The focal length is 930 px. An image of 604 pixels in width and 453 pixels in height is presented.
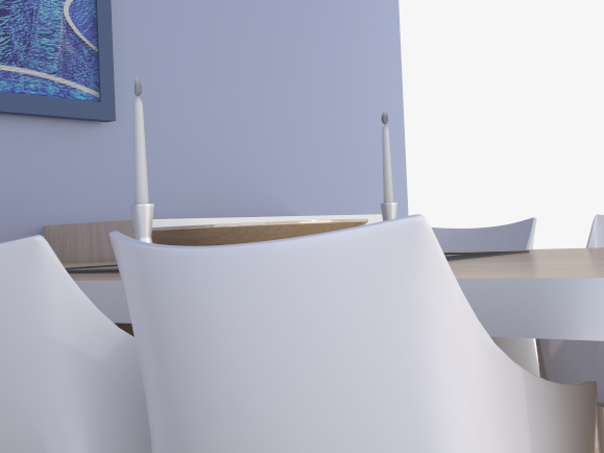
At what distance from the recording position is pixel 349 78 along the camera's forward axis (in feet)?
14.5

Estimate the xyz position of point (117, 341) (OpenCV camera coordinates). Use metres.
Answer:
(-0.25, 0.16, 1.27)

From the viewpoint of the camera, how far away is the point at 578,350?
212 centimetres

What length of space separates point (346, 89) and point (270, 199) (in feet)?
2.57

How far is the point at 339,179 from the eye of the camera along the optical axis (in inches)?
170

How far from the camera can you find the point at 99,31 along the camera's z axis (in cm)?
319

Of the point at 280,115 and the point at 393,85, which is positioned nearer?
the point at 280,115

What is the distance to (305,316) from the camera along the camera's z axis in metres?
0.87

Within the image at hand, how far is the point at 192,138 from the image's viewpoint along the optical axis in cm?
361

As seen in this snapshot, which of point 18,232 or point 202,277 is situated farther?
point 18,232

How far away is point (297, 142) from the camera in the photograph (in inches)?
161

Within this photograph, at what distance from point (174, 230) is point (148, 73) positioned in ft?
5.91

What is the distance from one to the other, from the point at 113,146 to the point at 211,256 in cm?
249

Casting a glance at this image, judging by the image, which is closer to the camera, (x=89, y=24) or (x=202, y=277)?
(x=202, y=277)

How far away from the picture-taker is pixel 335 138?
169 inches

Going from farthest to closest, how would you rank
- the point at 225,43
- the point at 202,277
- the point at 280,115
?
the point at 280,115 → the point at 225,43 → the point at 202,277

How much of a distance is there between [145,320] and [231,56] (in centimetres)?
287

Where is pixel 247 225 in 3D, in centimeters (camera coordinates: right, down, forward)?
(-10, 0, 173)

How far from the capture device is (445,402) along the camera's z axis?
856 mm

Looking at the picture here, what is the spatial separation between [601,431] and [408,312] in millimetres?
1568

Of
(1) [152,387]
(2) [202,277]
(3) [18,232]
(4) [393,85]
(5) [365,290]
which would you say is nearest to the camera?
(5) [365,290]

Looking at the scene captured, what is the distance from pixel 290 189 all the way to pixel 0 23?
1.51 metres

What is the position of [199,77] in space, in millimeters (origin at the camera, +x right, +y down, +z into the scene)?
(-399, -583, 3647)
